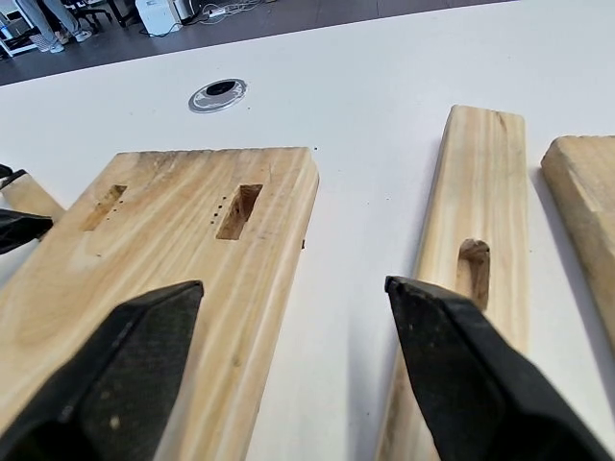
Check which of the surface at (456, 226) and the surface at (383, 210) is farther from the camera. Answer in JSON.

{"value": "surface at (383, 210)"}

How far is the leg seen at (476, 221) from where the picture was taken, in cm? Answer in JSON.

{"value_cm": 13.5}

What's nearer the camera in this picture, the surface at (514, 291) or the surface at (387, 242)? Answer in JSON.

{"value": "surface at (514, 291)"}

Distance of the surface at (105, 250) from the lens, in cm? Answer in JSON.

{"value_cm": 15.2}

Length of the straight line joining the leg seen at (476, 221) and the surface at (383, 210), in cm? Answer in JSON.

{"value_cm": 4.7}

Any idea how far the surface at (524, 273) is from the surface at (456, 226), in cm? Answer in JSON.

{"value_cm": 3.3}

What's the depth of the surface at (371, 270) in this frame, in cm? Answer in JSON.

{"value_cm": 14.8}

